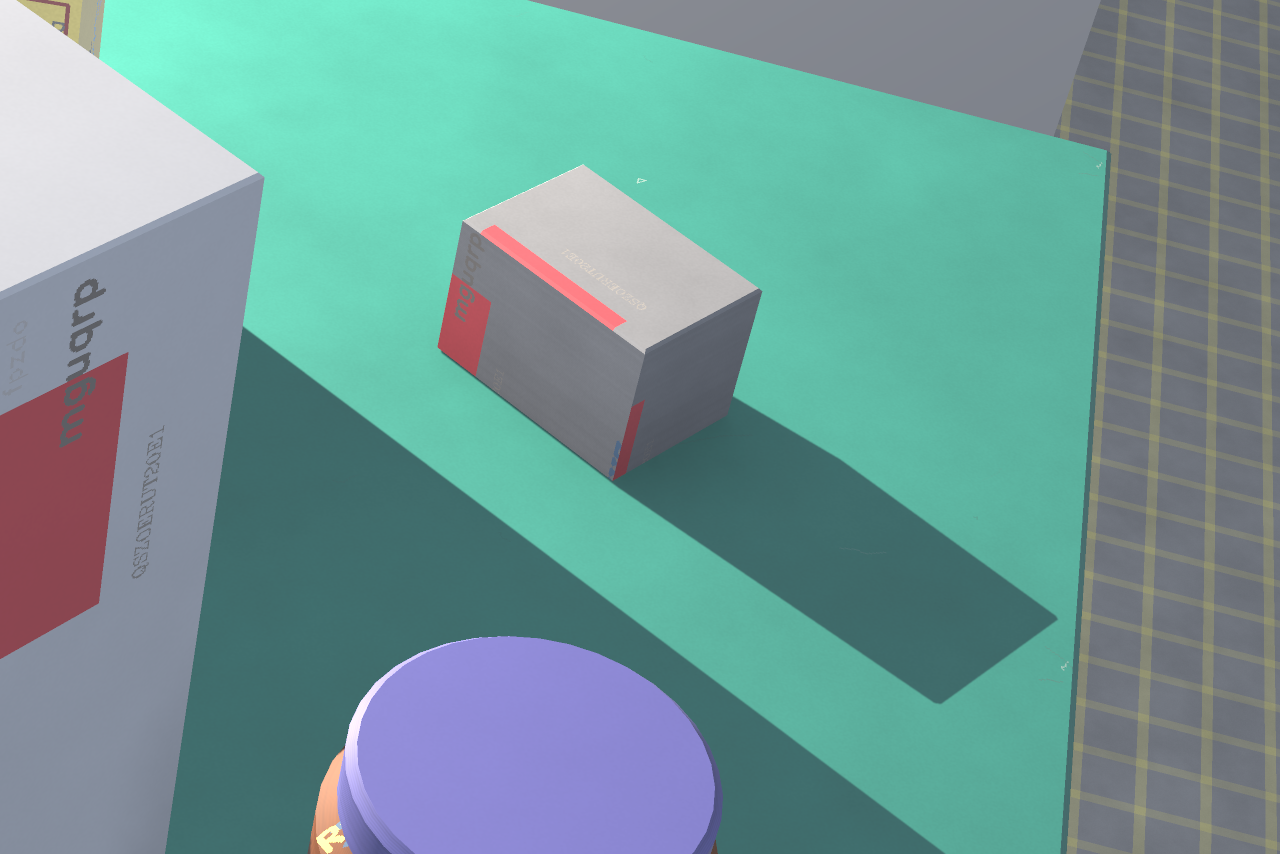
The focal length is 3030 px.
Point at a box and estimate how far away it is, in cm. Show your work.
Position in the image: (597, 319)
Opposite edges: (462, 225), (726, 413)
Span in the image = √((726 − 462)² + (413 − 225)²) = 324 px
True span ≈ 8.8 cm
Depth = focal length × true span ÷ span in the image = 3030 × 8.8 ÷ 324 = 82.3 cm
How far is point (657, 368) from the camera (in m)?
0.763
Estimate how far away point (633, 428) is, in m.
0.771
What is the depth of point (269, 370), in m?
0.787
